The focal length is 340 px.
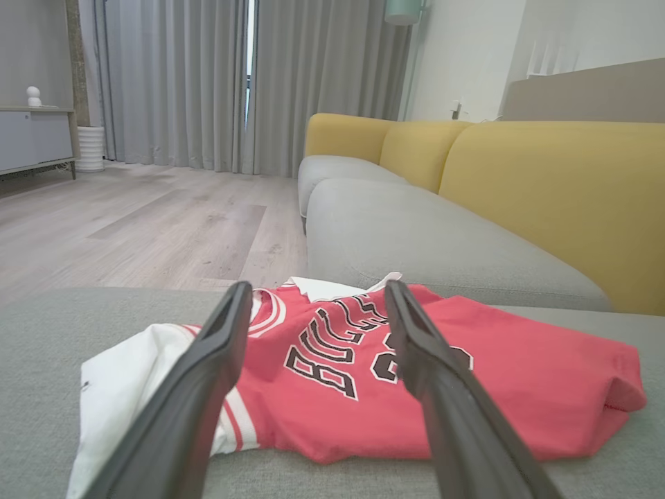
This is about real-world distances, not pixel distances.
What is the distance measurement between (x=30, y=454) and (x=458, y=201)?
1512mm

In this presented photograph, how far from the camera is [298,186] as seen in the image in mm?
2145

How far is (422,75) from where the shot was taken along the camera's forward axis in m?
2.906

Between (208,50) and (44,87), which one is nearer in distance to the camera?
(44,87)

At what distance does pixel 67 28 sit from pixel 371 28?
8.238 feet

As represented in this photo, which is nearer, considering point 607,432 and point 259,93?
point 607,432

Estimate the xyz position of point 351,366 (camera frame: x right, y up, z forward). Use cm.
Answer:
(1.6, -9.8, 28.1)

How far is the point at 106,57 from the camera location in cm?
302.5

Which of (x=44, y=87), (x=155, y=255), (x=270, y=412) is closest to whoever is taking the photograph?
(x=270, y=412)

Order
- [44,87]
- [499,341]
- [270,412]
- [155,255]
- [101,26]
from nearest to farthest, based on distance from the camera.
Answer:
[270,412] < [499,341] < [155,255] < [44,87] < [101,26]

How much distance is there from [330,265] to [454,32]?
235.9cm

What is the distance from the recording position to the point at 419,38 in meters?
3.063

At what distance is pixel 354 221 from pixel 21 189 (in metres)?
2.314

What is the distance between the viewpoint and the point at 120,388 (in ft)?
0.594

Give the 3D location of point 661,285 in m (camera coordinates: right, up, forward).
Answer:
(0.632, -0.068, 0.650)

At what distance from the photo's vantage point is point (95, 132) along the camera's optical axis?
2606 millimetres

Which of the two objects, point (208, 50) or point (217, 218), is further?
point (208, 50)

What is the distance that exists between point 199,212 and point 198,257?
0.692 meters

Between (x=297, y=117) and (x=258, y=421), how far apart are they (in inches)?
138.84

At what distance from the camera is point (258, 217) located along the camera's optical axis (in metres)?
2.025

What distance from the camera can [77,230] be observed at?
1482 mm

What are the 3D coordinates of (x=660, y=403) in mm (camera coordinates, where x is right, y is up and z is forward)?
(301, -140, 302)

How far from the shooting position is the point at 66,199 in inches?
74.90
